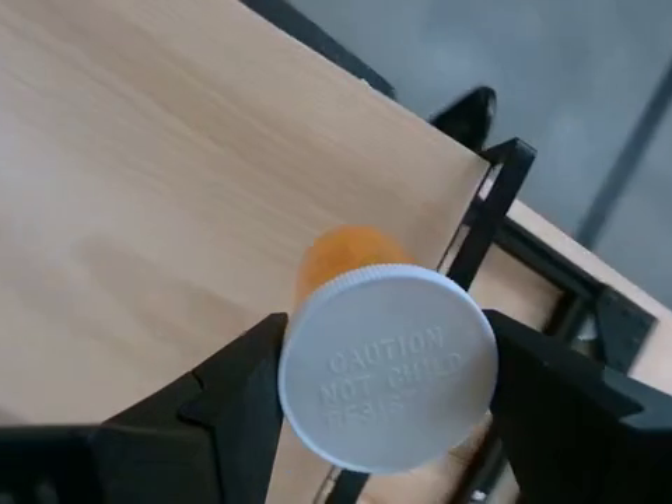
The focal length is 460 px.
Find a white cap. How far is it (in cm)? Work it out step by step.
Pixel: (389, 356)
Edge pixels: (280, 368), (496, 368)
Size in the image = 496 − 280 = 216 px
Physical size ≈ 4.3 cm
Distance = focal length × physical size ÷ size in the image = 460 × 4.3 ÷ 216 = 9.2 cm
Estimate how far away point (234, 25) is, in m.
0.195
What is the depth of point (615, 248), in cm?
136.9
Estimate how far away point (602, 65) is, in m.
1.361
